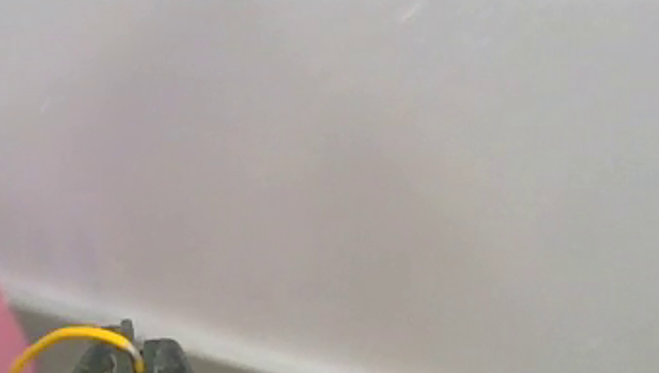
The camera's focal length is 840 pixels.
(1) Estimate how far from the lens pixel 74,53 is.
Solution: Pixel 74,53 lies at roughly 680 mm from the camera.
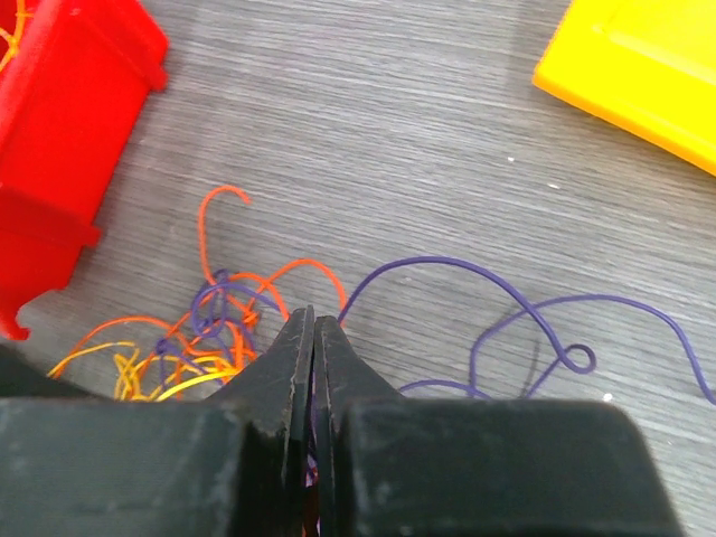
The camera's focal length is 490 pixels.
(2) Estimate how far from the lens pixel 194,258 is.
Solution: Pixel 194,258 lies at roughly 235 mm from the camera.
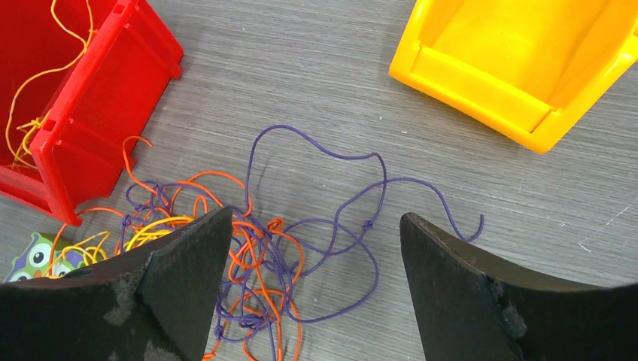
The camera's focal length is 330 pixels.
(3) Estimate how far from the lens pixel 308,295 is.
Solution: Pixel 308,295 lies at roughly 226 mm from the camera.
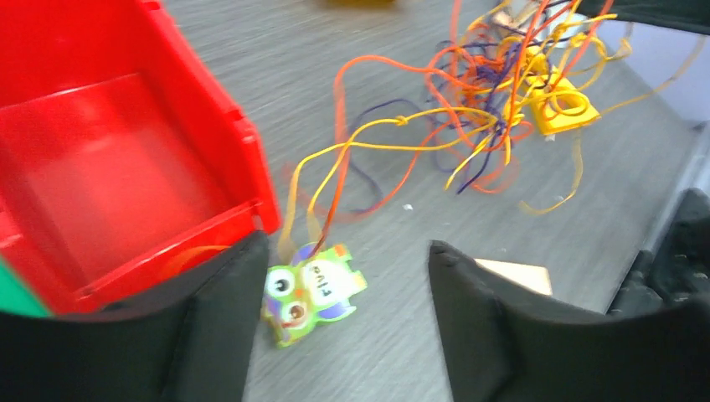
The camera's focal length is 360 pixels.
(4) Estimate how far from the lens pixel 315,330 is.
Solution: Pixel 315,330 lies at roughly 242 mm from the camera.
